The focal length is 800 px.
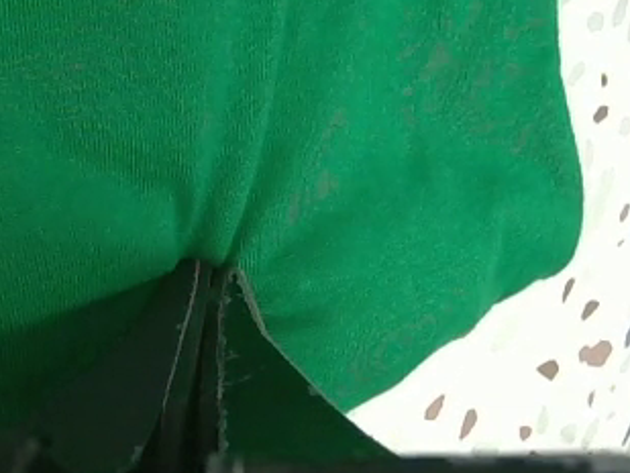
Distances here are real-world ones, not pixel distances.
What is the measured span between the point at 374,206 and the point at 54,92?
8.5 cm

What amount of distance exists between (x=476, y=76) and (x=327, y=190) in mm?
60

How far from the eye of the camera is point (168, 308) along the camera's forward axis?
0.388 feet

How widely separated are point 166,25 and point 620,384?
0.295 meters

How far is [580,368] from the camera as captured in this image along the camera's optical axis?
0.326m

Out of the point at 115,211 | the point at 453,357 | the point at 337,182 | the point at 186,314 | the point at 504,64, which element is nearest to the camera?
the point at 186,314

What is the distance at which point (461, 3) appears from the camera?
19.4 centimetres

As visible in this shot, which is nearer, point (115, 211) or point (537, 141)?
point (115, 211)

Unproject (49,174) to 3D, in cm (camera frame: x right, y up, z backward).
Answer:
(-4.4, 1.0, -12.9)

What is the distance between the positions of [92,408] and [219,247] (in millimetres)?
74

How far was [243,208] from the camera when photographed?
0.158m

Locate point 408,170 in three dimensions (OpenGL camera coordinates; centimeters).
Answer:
(2.3, 1.6, -19.6)

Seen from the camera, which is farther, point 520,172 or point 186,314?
point 520,172

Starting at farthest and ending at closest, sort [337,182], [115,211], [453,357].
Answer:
1. [453,357]
2. [337,182]
3. [115,211]

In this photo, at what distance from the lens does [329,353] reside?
0.185 m

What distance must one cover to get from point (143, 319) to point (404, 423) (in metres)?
0.146

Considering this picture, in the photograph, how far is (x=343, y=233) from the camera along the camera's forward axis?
0.180 m

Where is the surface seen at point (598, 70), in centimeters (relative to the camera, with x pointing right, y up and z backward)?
(9.5, 5.6, -27.0)

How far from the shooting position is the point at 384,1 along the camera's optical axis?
0.571 feet

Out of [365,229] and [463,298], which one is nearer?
[365,229]

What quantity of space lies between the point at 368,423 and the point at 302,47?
0.377ft

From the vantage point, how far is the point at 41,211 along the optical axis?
129 mm

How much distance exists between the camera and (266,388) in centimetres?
9.1
